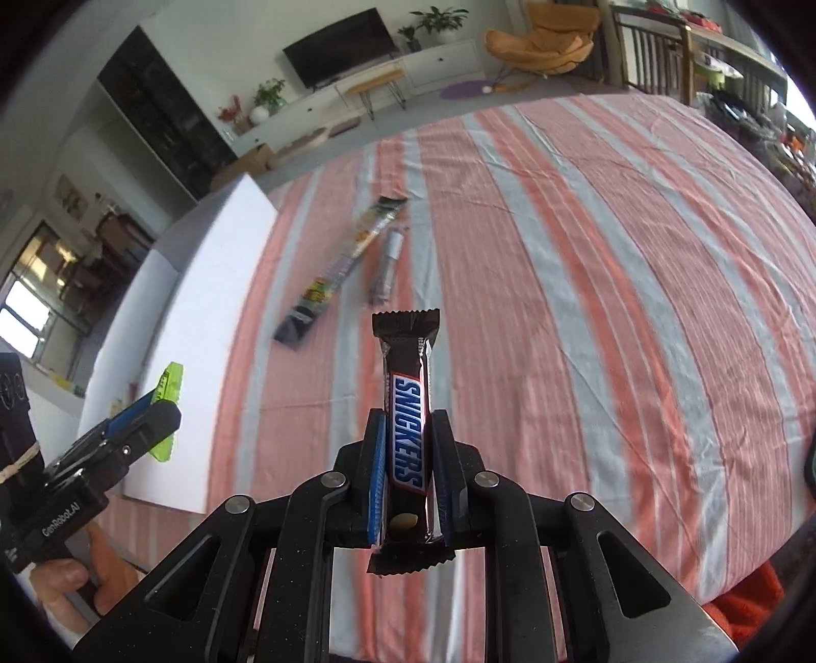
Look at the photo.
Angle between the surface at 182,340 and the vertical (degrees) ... 3
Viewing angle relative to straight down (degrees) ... 38
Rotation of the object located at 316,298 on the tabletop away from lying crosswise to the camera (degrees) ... 57
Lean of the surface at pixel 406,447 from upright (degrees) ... 72
